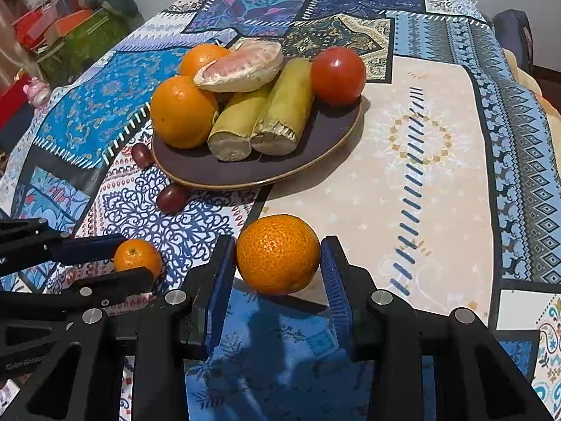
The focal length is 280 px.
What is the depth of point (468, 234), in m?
0.153
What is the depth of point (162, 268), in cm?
18.4
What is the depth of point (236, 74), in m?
0.210
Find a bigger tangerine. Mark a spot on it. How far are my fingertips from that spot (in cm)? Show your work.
Where the fingertips would meet: at (277, 254), depth ≈ 12.9 cm
Bigger tangerine: at (278, 254), depth ≈ 10.7 cm
Ahead = object depth - fingertip depth = 10.7 - 12.9 = -2.2 cm
Right of the fingertips ≈ 0.0 cm
Down from the fingertips ≈ -0.6 cm
Distance = √(ahead² + right² + down²) = √((-2.2)² + 0.0² + (-0.6)²) = 2.3 cm
